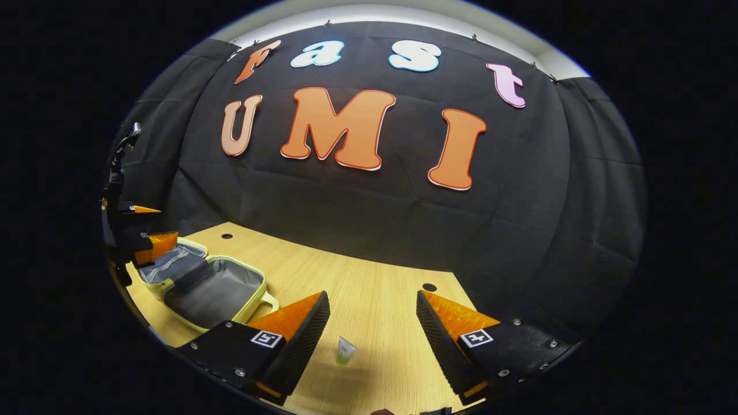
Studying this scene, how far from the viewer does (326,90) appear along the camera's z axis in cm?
49.8

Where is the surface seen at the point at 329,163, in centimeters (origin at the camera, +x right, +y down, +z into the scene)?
(-13.7, -18.1, 57.2)

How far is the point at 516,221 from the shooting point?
1.801 feet

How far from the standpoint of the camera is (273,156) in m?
0.585

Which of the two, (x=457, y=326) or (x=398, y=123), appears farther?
(x=398, y=123)

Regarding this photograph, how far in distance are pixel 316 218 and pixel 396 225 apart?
285 mm

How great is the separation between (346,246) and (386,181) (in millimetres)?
305

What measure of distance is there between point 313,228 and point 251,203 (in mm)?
312

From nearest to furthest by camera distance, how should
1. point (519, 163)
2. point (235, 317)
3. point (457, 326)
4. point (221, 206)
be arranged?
point (457, 326)
point (235, 317)
point (519, 163)
point (221, 206)

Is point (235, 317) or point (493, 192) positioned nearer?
point (235, 317)

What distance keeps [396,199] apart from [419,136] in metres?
0.241

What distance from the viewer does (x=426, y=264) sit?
0.658 m

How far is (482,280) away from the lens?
63.8 centimetres

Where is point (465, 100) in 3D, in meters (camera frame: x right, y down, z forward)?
(0.317, -0.430, 0.457)

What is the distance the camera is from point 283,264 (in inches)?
21.39

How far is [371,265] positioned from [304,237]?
28.3 cm

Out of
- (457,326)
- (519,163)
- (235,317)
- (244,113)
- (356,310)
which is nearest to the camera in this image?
(457,326)

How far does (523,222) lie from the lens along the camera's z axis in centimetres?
54.4

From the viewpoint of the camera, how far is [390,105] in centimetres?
49.3

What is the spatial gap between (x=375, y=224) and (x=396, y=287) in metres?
0.247

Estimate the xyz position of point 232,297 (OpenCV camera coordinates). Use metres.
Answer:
(-0.341, 0.235, 0.311)

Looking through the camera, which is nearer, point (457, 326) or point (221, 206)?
point (457, 326)

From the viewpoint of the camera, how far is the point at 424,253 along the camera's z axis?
2.110ft
